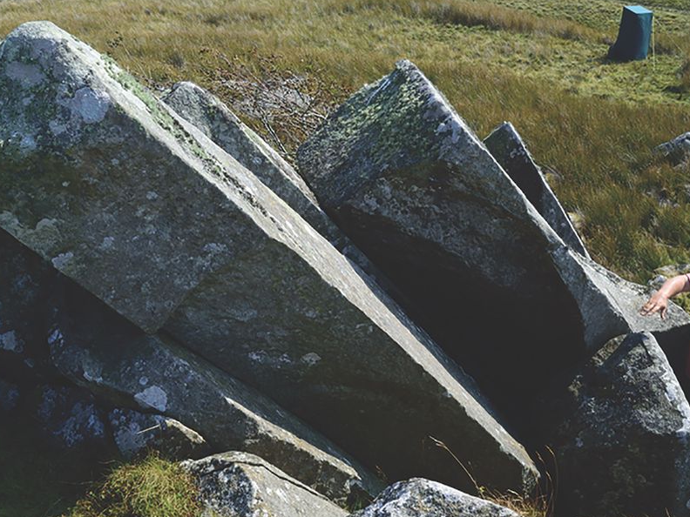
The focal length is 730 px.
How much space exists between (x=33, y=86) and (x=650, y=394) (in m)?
4.81

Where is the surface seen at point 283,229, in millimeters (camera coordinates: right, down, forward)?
(-422, -201, 5101)

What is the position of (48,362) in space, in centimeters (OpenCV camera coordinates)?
(-202, 71, 509)

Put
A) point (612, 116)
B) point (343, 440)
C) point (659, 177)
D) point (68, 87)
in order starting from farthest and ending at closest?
point (612, 116) → point (659, 177) → point (343, 440) → point (68, 87)

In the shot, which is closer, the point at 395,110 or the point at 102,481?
the point at 102,481

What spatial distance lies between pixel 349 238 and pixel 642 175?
31.4 feet

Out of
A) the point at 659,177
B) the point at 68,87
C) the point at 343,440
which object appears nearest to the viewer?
the point at 68,87

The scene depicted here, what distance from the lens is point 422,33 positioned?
84.0 feet

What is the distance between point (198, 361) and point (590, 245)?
29.6 feet

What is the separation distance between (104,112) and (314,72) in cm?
1306

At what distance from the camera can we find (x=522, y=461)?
560 centimetres

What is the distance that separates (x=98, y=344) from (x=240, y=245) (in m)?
1.14

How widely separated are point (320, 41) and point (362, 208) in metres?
18.2

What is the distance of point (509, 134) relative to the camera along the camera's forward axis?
7998mm

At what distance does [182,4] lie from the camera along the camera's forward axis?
2983 cm

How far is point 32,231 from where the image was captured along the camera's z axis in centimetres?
455

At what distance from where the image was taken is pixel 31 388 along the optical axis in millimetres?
5276

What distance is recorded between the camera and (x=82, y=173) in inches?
176

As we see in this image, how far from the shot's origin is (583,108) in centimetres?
1664

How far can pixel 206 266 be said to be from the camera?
4.78m

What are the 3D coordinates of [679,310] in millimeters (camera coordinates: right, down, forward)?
(3354, 517, 7086)

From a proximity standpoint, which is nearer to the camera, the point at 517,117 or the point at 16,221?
the point at 16,221

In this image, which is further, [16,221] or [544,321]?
[544,321]
